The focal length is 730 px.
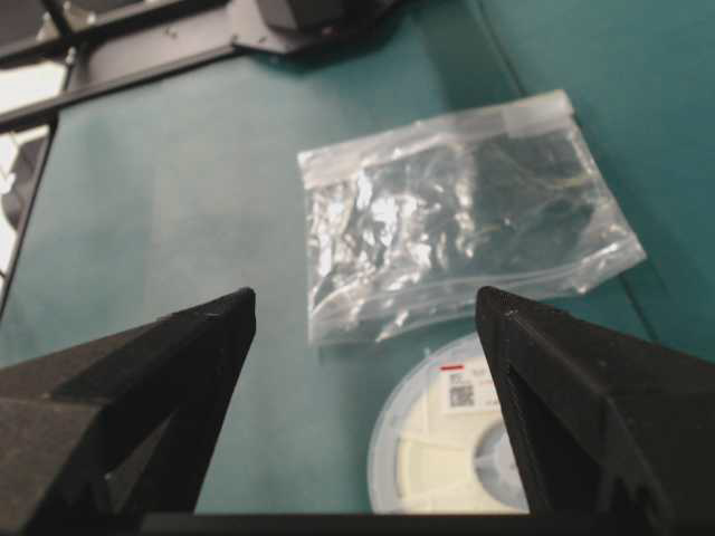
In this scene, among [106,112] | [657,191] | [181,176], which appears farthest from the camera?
[106,112]

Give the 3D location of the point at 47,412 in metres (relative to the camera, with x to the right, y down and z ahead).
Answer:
(-0.034, 0.015, 0.081)

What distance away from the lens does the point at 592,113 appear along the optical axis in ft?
1.882

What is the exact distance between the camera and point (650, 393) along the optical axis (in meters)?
0.086

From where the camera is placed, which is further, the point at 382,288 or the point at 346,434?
the point at 382,288

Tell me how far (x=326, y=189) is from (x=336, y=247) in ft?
0.227

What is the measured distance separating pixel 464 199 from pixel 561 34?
0.737ft

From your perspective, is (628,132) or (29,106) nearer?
(628,132)

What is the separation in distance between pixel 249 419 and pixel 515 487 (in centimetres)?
17.3

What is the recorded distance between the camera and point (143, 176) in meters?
0.672

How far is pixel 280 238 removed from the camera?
56.9 centimetres

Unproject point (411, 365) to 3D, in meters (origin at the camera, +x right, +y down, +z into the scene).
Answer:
(0.037, 0.055, 0.459)

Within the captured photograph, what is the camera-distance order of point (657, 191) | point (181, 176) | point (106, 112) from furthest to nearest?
point (106, 112) → point (181, 176) → point (657, 191)

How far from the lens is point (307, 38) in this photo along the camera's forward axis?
732 mm

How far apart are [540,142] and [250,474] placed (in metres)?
0.327

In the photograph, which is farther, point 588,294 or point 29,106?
point 29,106

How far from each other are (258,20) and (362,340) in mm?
449

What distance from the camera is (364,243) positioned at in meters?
0.537

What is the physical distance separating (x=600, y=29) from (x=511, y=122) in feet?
0.481

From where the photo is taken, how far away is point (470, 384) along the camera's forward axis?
429 millimetres

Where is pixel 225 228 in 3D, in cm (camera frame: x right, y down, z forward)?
(-10.4, -4.1, 59.4)

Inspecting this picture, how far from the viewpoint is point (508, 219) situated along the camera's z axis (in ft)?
1.687

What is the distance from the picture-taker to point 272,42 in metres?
0.744
